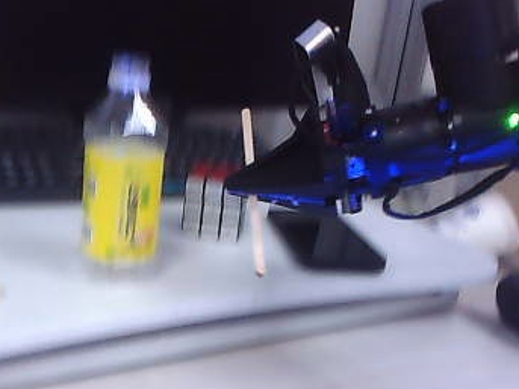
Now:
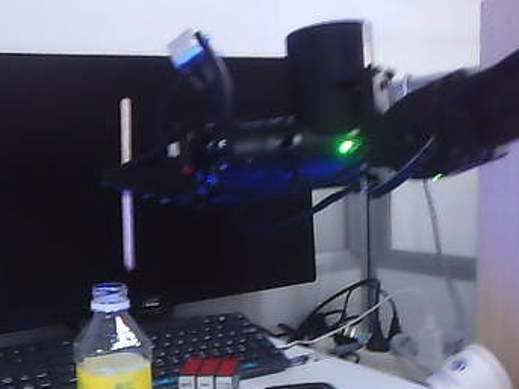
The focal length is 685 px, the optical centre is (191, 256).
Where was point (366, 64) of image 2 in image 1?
moved
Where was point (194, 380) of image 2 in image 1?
[201, 189]
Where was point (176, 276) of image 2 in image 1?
[194, 80]
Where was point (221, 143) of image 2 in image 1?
moved
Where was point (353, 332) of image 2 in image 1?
hidden
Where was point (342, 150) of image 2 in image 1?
moved
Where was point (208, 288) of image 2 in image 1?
[225, 99]
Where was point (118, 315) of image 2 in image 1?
[137, 96]
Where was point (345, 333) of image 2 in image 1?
hidden
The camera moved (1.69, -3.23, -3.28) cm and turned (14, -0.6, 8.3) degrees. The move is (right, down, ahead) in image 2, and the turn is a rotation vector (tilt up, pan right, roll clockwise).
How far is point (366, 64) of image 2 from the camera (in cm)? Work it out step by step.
In image 1: it moved, so can't triangulate
Depth ≈ 48.6 cm
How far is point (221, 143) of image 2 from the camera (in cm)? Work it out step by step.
In image 1: it moved, so can't triangulate
Depth ≈ 51.2 cm
